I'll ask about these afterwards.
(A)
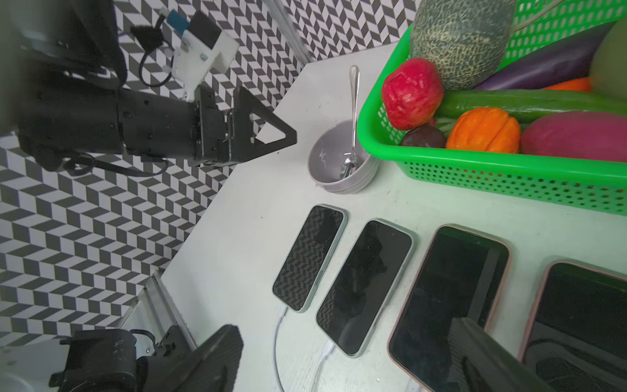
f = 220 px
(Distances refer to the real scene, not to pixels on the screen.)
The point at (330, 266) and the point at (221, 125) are 21.3 cm apart.
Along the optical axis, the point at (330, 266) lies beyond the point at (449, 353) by 10.9 cm.
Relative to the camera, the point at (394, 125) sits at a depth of 28.2 cm.
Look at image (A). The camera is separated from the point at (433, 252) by 24.4 cm.
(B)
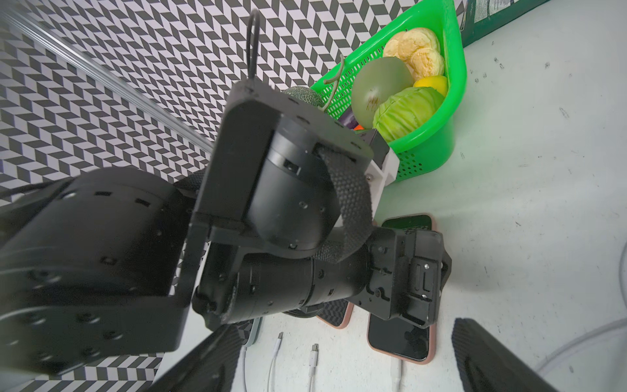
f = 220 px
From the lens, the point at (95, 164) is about 63.0 cm away.
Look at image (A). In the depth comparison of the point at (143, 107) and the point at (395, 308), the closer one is the point at (143, 107).
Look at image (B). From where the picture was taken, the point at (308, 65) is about 53.7 cm away.
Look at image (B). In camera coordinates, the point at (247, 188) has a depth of 9.5 cm.
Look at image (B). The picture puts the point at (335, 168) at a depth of 8.6 cm.
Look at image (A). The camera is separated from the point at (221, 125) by 21.4 cm.
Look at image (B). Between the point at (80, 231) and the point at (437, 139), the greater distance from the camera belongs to the point at (437, 139).
